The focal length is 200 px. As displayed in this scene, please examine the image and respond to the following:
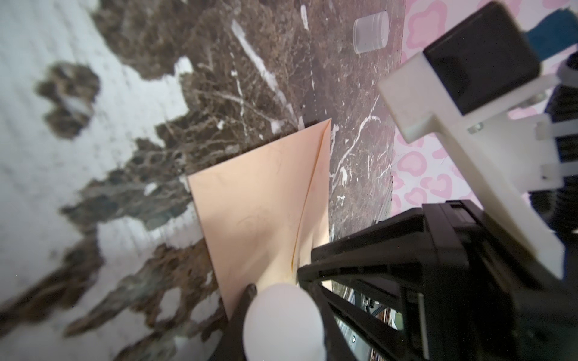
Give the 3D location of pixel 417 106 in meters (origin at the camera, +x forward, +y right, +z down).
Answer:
(0.084, 0.057, -0.029)

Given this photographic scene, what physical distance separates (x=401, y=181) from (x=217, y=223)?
665 millimetres

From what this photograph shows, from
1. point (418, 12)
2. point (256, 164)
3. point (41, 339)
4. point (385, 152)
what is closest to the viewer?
point (41, 339)

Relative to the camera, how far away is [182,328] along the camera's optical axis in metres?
0.070

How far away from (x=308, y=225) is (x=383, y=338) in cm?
6.8

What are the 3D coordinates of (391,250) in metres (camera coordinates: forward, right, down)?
(0.092, 0.050, 0.030)

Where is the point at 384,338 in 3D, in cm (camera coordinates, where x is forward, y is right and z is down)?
(10.2, 5.3, 7.5)

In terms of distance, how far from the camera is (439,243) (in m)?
0.080

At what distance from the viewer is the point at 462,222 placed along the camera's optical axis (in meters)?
0.094

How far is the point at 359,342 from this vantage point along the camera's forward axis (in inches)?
11.96

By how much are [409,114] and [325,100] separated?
0.070m

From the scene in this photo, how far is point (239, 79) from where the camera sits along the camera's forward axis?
0.078 metres

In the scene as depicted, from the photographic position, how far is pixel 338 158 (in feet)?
0.601

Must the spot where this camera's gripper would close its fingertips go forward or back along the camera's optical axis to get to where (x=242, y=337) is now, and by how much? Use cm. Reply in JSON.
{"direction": "back", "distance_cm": 3.0}

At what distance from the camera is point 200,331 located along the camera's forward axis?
76 mm

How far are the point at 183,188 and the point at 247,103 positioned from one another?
0.041 meters

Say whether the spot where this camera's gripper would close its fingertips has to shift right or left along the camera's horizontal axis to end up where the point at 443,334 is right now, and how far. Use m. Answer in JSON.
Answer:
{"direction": "right", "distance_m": 0.065}

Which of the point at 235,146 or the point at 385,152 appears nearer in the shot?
the point at 235,146

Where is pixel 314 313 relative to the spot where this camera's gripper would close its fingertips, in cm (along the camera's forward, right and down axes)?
(-3.3, 1.1, -1.3)

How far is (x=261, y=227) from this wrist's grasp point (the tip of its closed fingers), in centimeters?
3.1

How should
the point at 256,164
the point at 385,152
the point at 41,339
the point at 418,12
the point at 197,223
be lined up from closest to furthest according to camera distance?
the point at 41,339 → the point at 197,223 → the point at 256,164 → the point at 385,152 → the point at 418,12

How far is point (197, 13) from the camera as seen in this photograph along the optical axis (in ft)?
0.203

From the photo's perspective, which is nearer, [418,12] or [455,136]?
[455,136]

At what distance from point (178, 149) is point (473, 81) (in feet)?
0.350

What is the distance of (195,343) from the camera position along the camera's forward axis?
7.5 cm

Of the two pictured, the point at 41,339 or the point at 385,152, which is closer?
the point at 41,339
